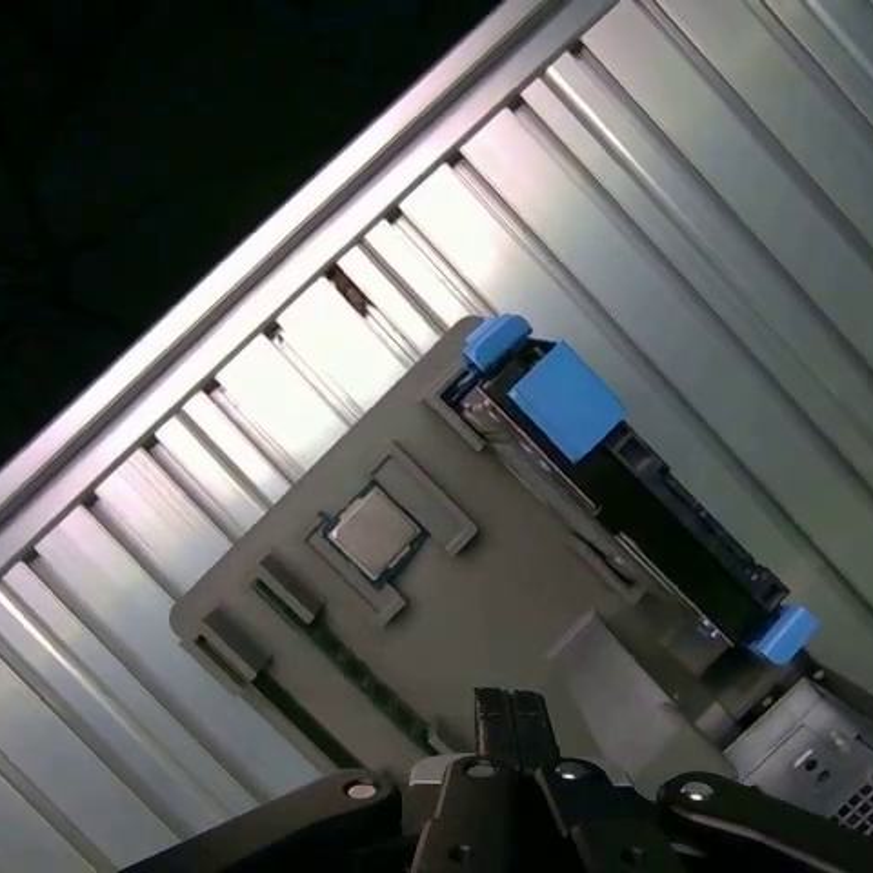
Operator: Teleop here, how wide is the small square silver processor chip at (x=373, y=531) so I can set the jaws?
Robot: 34 mm
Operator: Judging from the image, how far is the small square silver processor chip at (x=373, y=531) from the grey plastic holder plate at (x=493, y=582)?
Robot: 62 mm
